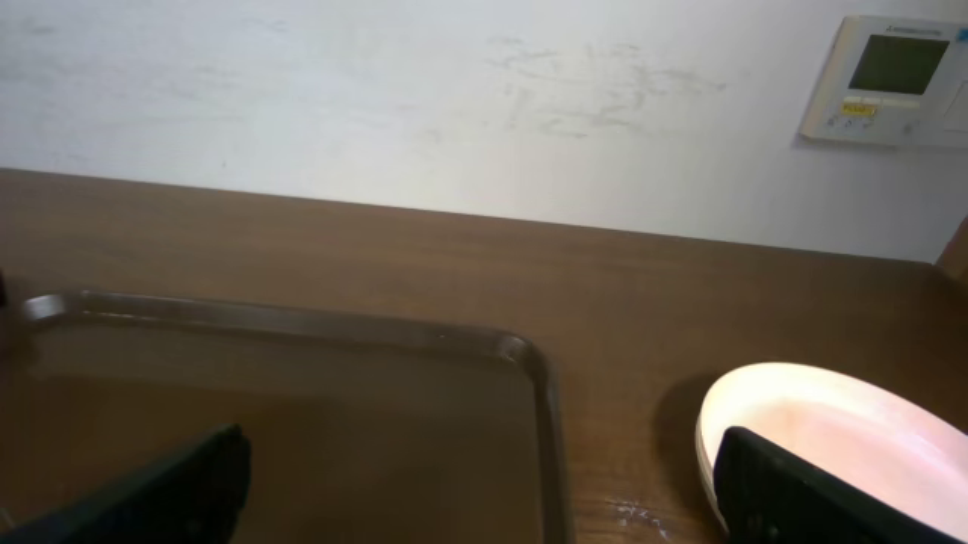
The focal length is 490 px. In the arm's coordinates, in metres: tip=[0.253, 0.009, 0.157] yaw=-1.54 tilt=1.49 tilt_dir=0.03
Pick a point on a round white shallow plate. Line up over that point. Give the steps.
Round white shallow plate: at (844, 423)
Where the gripper would land: below the image
Offset right in the image ≈ 0.259 m
Offset up in the image ≈ 0.174 m
Image right, in the arm's axes = (cos(yaw), sin(yaw)) = (cos(-1.54), sin(-1.54)) = (0.031, -1.000)
Image up, in the arm's axes = (-sin(yaw), cos(yaw)) = (1.000, 0.031)
Move = offset right × image right + offset up × image up = 0.259 × (0.031, -1.000) + 0.174 × (1.000, 0.031) = (0.182, -0.254) m
Target = tip + move = (0.253, 0.009) + (0.182, -0.254) = (0.435, -0.245) m
Length of the move = √(0.182² + (-0.254)²) = 0.312 m
Lined up before moving (within 0.02 m)? 0.312 ≥ 0.02, so no
